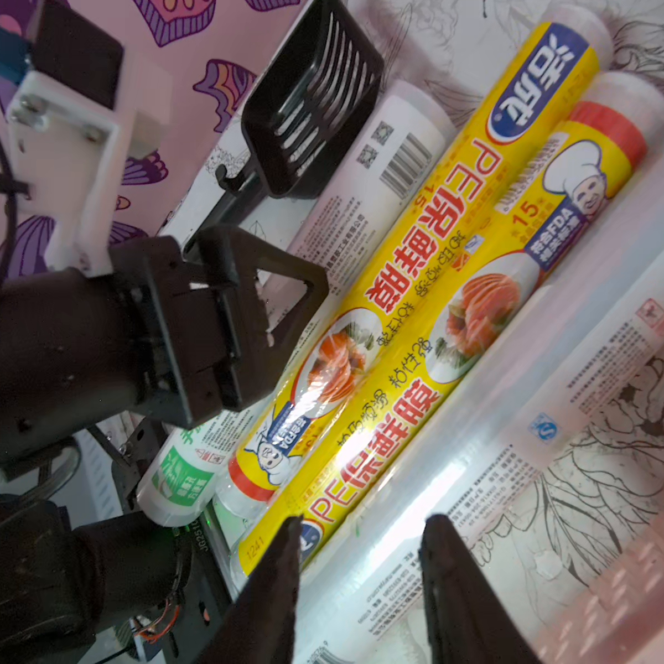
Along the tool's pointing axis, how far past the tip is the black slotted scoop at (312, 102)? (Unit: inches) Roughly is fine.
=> 10 inches.
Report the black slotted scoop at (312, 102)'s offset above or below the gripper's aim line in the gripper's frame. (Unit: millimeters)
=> It's 102 millimeters up in the gripper's frame.
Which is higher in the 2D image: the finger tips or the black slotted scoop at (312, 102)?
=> In the 2D image, the black slotted scoop at (312, 102) appears higher than the finger tips.
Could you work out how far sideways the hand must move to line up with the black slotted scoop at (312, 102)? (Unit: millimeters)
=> About 39 millimeters to the left.
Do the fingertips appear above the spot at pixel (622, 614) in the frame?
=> Yes.
